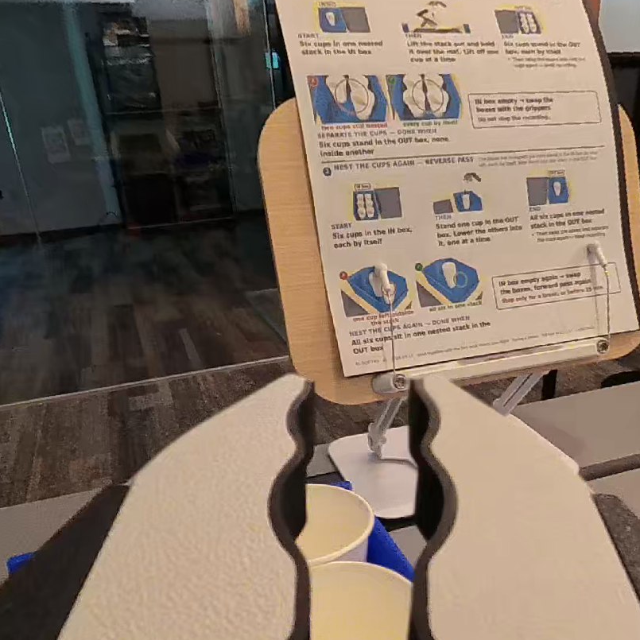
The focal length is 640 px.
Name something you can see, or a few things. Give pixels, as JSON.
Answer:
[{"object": "blue box", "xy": [389, 551]}]

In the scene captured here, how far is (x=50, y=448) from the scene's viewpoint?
2370 millimetres

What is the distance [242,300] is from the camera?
4226 mm

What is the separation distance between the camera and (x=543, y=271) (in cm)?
54.9

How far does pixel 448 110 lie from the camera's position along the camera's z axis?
546 millimetres

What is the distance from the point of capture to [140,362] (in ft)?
10.518

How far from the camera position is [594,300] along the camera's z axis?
55.6 cm

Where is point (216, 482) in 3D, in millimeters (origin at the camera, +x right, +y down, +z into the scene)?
(-15, 25, 94)

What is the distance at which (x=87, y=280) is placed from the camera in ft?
16.677

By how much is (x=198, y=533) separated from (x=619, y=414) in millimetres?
734

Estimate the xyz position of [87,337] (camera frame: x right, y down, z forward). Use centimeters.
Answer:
(-126.1, 15.2, 367.3)

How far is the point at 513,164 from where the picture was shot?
0.553m
